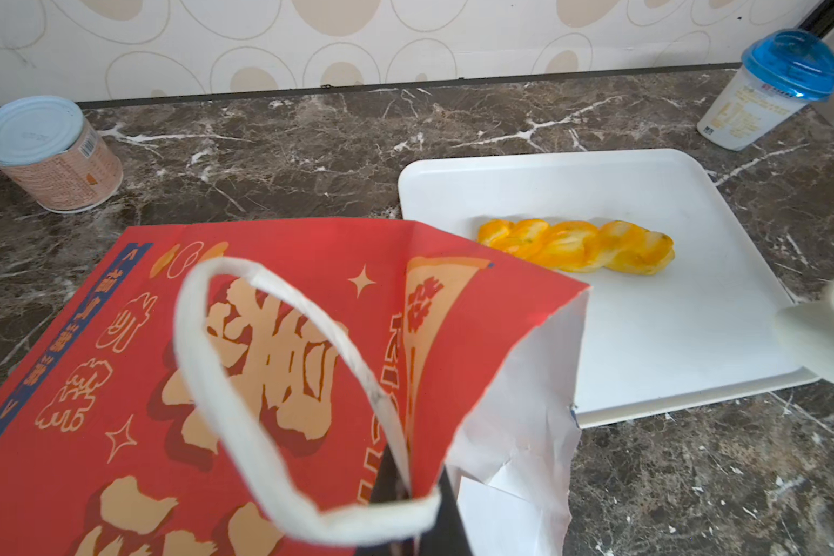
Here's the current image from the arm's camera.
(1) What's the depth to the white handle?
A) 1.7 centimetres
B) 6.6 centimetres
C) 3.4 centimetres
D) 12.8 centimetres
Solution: B
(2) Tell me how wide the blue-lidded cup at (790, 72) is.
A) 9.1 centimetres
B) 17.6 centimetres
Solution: A
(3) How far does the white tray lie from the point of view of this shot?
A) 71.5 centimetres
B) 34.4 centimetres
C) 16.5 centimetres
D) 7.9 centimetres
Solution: B
